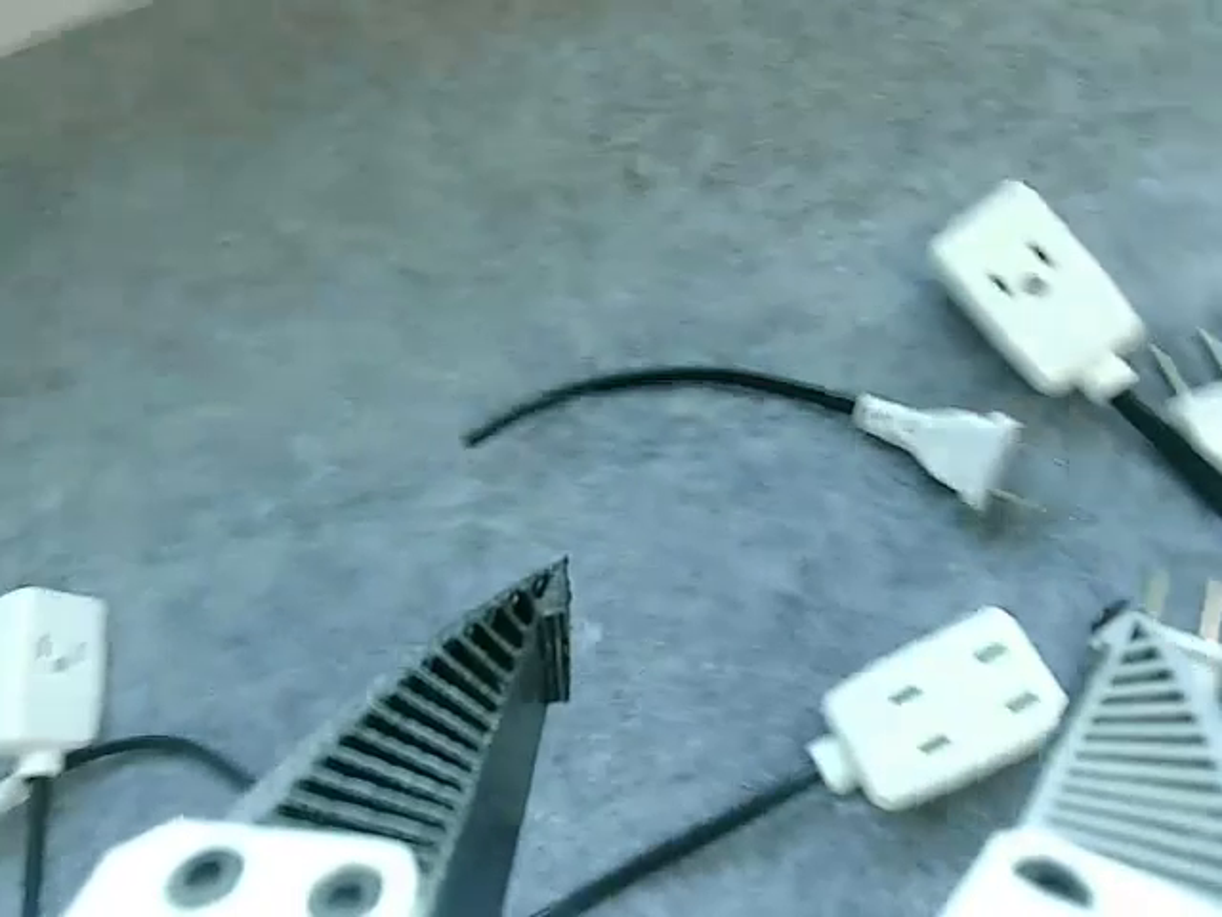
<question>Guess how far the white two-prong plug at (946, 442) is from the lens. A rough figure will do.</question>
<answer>23 cm</answer>
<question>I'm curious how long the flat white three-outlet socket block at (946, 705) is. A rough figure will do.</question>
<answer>6 cm</answer>
